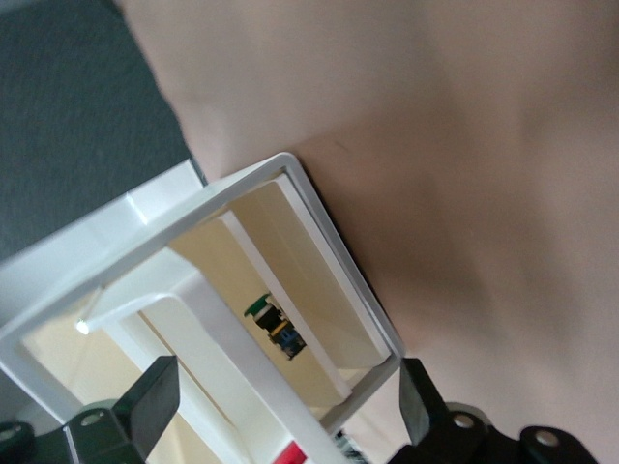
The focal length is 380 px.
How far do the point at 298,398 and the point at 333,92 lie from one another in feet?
0.67

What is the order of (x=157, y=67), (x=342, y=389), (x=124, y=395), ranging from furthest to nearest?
(x=157, y=67) → (x=342, y=389) → (x=124, y=395)

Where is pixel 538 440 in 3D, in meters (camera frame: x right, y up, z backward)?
(0.057, -0.052, -0.094)

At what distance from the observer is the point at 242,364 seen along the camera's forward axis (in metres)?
0.17

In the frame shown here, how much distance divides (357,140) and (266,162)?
107 millimetres

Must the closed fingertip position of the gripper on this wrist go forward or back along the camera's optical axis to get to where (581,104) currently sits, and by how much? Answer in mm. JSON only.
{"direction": "back", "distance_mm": 18}

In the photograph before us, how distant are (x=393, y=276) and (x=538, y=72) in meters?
0.24

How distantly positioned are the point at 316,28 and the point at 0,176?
2684 millimetres

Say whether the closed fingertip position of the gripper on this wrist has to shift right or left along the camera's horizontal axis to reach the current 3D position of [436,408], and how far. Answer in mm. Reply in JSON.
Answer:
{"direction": "right", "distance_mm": 48}

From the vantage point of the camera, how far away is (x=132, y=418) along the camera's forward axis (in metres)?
0.11

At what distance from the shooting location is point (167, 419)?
5.56 inches

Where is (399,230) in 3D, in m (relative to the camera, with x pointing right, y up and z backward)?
(0.071, 0.005, -0.306)

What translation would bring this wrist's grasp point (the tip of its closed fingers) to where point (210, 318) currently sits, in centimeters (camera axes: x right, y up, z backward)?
(-3.3, 2.7, 0.5)

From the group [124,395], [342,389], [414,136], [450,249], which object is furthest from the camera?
[342,389]

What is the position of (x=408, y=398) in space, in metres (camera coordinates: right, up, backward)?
(0.035, -0.059, -0.136)

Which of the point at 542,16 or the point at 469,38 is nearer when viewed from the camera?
the point at 542,16

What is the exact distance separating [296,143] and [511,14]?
236 millimetres

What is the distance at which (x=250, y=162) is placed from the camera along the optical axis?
500 millimetres

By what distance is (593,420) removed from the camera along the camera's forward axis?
24.8cm

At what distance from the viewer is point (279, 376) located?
180 millimetres

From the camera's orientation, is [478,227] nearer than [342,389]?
Yes

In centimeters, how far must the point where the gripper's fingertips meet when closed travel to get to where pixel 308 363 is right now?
28.9

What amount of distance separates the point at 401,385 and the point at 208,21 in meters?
0.37

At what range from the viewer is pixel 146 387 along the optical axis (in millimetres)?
124

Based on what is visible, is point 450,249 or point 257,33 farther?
point 257,33

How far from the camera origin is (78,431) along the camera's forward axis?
9.9 cm

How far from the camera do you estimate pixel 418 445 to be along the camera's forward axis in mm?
88
